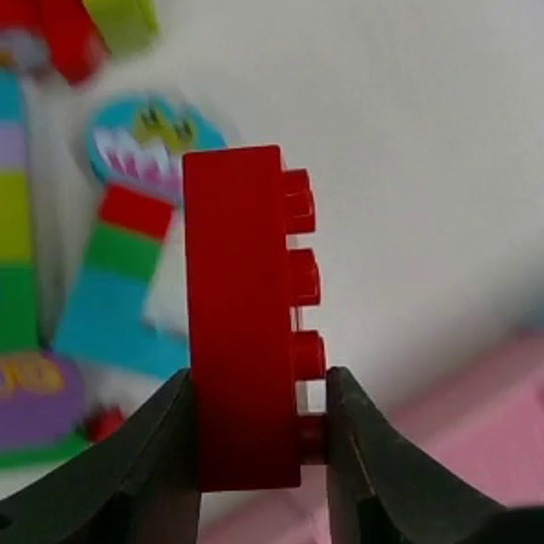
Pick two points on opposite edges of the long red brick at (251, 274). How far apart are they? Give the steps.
Physical size ≈ 6.2 cm
Edge pixels: (242, 147), (267, 487)
Apparent size = sqrt((267 - 242)^2 + (487 - 147)^2) = 341 px
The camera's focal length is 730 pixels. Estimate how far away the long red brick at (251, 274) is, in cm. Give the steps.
Depth = focal length * physical size / apparent size = 730 * 6.2 / 341 = 13.3 cm
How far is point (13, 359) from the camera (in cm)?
29.6
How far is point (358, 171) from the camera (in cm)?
36.5
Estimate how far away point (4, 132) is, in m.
0.301
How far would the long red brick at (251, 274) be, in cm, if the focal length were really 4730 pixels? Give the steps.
Depth = focal length * physical size / apparent size = 4730 * 6.2 / 341 = 86.0 cm
